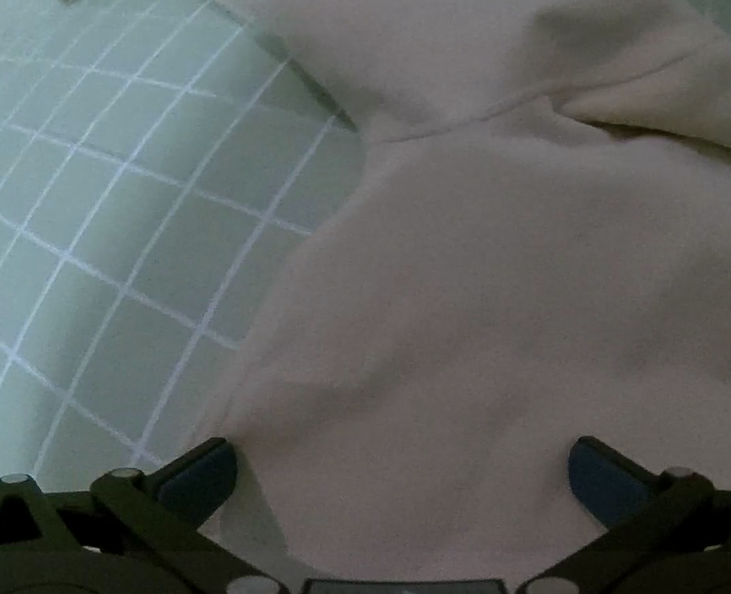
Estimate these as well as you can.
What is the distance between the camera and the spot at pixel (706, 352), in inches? roughly 5.0 inches
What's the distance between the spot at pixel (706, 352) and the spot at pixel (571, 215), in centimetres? roughly 6.0 centimetres
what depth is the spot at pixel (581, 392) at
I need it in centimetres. roughly 12.9 centimetres
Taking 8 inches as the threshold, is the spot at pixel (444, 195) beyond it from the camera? no
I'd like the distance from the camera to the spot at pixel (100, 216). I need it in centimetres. roughly 17.1 centimetres
